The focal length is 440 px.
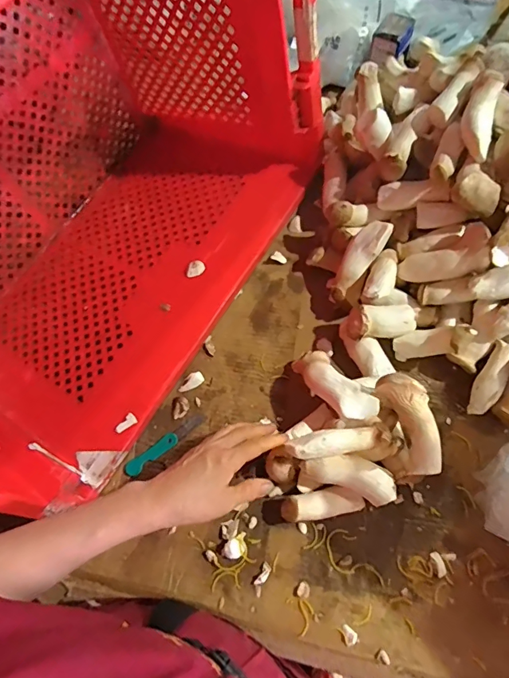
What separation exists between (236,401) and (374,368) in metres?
0.178

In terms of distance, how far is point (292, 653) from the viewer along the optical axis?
0.456 metres

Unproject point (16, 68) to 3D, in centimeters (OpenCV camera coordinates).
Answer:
(-29.8, -33.8, 55.7)

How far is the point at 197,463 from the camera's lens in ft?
1.431

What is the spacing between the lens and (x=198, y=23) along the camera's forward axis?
553mm

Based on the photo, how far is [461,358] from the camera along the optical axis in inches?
20.98

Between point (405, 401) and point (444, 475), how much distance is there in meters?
0.113

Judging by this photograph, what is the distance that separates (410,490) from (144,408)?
328mm

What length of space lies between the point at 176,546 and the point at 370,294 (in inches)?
14.60

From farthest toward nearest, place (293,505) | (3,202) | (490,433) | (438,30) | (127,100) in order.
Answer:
(438,30)
(127,100)
(3,202)
(490,433)
(293,505)

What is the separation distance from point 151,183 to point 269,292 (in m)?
0.279

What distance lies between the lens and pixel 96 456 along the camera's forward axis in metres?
0.526

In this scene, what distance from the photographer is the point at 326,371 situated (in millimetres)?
509

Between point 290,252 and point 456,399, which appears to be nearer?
point 456,399

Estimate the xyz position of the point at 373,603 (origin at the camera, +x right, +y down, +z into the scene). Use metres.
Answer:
(0.123, 0.275, 0.458)

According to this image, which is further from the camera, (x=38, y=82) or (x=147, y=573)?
(x=38, y=82)

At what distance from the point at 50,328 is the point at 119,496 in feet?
1.011

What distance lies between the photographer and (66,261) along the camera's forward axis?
66.9 centimetres

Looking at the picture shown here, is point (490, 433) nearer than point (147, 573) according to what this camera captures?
No

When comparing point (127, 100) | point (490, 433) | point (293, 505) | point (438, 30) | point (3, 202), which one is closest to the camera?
point (293, 505)

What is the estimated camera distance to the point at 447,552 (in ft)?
1.564

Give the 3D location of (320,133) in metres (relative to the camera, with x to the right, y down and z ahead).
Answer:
(0.095, -0.297, 0.640)

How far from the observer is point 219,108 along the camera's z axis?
65.3 centimetres
